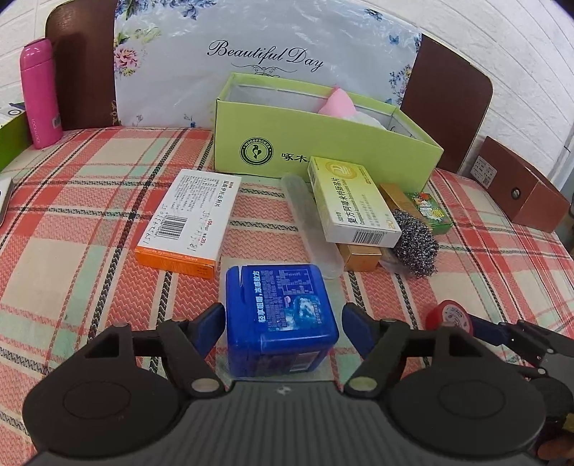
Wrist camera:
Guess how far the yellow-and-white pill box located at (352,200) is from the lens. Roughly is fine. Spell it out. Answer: Two hundred thirty-six millimetres
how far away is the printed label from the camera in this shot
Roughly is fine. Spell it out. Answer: One hundred twenty-seven millimetres
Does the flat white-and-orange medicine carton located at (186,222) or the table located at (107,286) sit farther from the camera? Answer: The flat white-and-orange medicine carton
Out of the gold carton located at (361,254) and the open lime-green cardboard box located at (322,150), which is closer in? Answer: The gold carton
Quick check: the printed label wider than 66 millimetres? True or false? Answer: False
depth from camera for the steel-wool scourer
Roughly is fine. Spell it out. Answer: Two hundred twenty-seven millimetres
